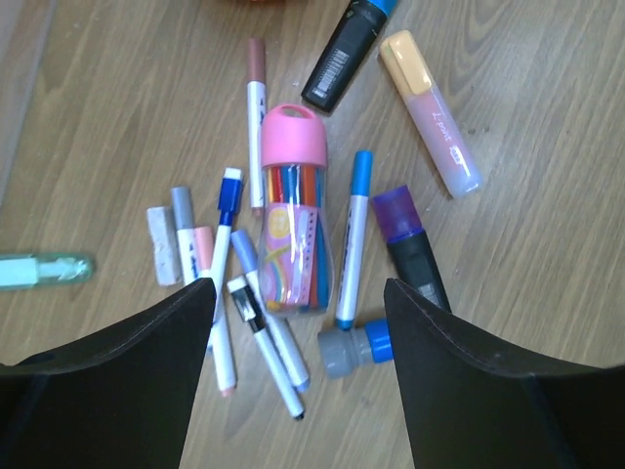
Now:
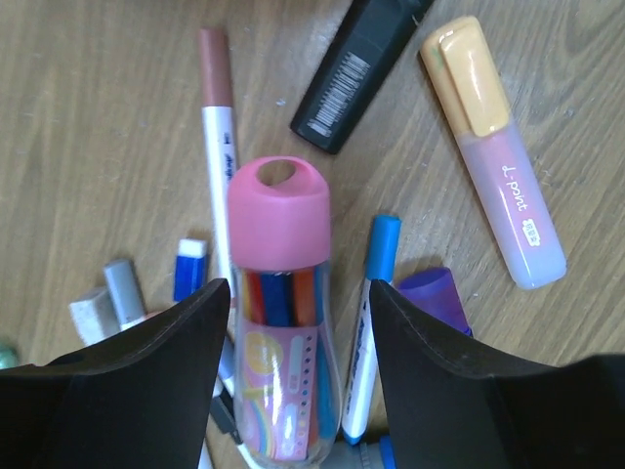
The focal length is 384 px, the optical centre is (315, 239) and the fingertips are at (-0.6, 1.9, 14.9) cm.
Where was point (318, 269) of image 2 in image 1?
[318, 170]
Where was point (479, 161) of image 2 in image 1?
[418, 111]
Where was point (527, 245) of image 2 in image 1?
[454, 164]
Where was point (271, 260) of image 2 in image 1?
[289, 155]
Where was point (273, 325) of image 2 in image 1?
[288, 203]
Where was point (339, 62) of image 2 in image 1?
[331, 54]
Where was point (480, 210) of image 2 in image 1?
[425, 149]
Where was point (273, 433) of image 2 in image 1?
[286, 282]
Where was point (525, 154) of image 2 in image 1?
[446, 106]
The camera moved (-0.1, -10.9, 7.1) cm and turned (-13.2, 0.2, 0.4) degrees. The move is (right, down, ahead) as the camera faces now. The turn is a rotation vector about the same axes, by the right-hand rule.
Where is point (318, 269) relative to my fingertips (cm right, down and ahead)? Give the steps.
Same point in image 1: (318, 170)
Lens distortion: small
Without the rotation = (318, 170) rotated by (13.2, -0.2, -0.4) degrees = (316, 73)
Disparity in y = 73 − 269 = -196 px
Pixels from centre = 73 − 239 = -166 px
Depth = (focal length × move down − pixels from centre × move ahead) / disparity = (384 × (-10.9) − (-166) × 7.1) / (-196) = (-4185.6 − (-1178.6)) / (-196) = -3007 / (-196) = 15.3 cm
Right of the camera = (x − centre x) × depth / focal length = (318 − 315) × 15.3 / 384 = 0.1 cm
Down from the camera = (y − centre y) × depth / focal length = (269 − 239) × 15.3 / 384 = 1.2 cm
From the fingertips = (right, down, depth) − fingertips = (0.1, 1.2, 15.3) − (-0.6, 1.9, 14.9) = (0.7, -0.7, 0.4) cm
Would the fingertips close on that exact spot? maybe
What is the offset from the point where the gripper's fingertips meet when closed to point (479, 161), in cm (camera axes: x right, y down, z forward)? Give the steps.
Same point in image 1: (418, 111)
Lens distortion: small
Without the rotation = (418, 111) rotated by (13.2, -0.2, -0.4) degrees = (427, 2)
Disparity in y = 2 − 161 = -159 px
Pixels from centre = 2 − 239 = -237 px
Depth = (focal length × move down − pixels from centre × move ahead) / disparity = (384 × (-10.9) − (-237) × 7.1) / (-159) = (-4185.6 − (-1682.7)) / (-159) = -2502.9 / (-159) = 15.7 cm
Right of the camera = (x − centre x) × depth / focal length = (479 − 315) × 15.7 / 384 = 6.7 cm
Down from the camera = (y − centre y) × depth / focal length = (161 − 239) × 15.7 / 384 = -3.2 cm
From the fingertips = (right, down, depth) − fingertips = (6.7, -3.2, 15.7) − (-0.6, 1.9, 14.9) = (7.3, -5.1, 0.8) cm
Would the fingertips close on that exact spot? no
